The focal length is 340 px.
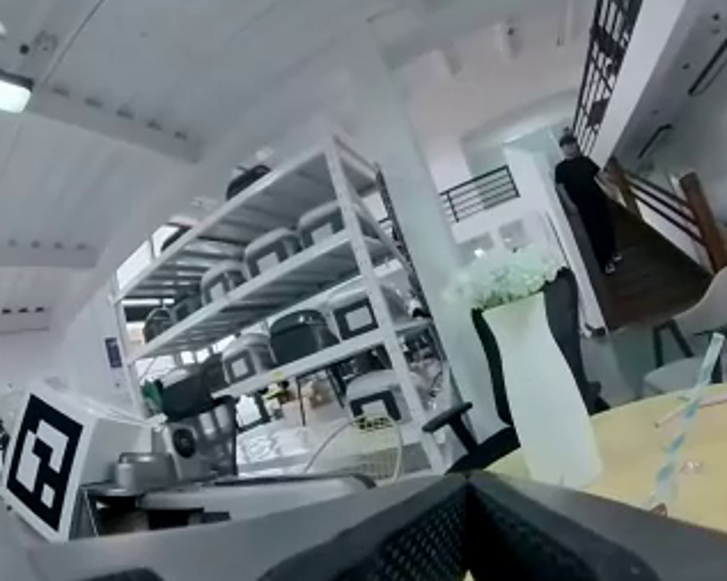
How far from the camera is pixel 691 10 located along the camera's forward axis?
150.5 centimetres

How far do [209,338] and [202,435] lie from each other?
1.059 m

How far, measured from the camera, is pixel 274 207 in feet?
6.315

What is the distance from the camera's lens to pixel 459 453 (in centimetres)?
137.7

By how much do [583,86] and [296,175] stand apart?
228.43 inches

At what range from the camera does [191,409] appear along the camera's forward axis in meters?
1.594

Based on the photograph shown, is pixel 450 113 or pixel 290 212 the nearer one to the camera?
pixel 290 212

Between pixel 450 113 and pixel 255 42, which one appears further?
pixel 450 113

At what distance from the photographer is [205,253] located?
2.175 m

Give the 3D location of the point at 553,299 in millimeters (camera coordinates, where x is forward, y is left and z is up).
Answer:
(1140, -691, -31)

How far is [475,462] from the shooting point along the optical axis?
121.7 centimetres

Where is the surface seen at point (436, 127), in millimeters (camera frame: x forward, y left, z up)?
(6800, -1387, 3422)

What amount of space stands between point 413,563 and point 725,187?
5.572 m

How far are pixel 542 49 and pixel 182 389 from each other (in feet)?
25.592

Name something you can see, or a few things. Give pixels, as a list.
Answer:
- straw (677, 437)

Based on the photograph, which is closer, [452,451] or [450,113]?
[452,451]

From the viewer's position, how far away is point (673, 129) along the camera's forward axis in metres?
3.665

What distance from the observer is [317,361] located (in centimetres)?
157.0
